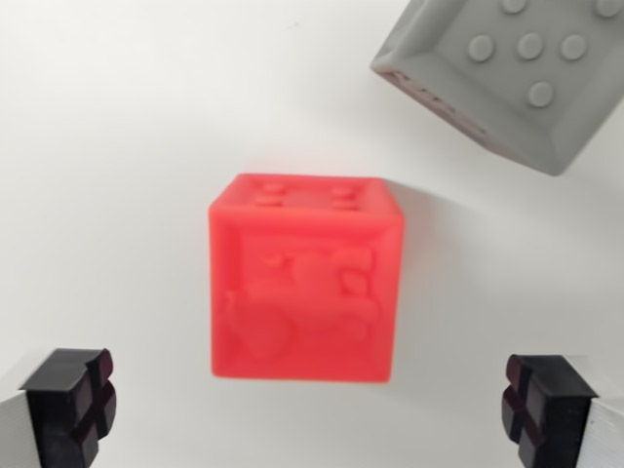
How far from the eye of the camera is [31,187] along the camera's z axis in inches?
7.31

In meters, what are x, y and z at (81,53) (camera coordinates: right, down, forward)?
(-0.082, -0.063, 0.172)

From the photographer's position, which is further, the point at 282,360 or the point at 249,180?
the point at 249,180

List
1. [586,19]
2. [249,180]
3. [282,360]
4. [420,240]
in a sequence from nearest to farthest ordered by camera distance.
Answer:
1. [586,19]
2. [282,360]
3. [249,180]
4. [420,240]

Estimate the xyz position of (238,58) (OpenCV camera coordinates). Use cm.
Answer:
(-2.8, -6.2, 17.3)

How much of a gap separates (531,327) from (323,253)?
11.1 cm

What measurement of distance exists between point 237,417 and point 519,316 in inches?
4.96

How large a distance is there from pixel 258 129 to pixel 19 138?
8.7cm

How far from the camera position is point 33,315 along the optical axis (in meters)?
0.20

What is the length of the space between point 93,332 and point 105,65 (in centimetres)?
10.5

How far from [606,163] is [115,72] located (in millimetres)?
180

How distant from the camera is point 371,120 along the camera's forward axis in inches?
7.04

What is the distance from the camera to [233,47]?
17.1cm

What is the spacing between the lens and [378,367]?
14.8cm

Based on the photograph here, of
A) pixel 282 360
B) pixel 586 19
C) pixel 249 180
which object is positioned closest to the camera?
pixel 586 19

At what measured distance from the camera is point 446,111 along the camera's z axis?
150 millimetres

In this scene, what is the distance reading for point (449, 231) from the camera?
0.19 metres

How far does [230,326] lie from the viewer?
14.4 cm

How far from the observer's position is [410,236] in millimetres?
191

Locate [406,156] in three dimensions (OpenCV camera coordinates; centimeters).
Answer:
(3.2, -2.9, 18.2)

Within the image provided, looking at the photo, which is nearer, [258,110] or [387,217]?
[387,217]

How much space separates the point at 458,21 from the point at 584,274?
121mm

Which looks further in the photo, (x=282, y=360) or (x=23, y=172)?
(x=23, y=172)
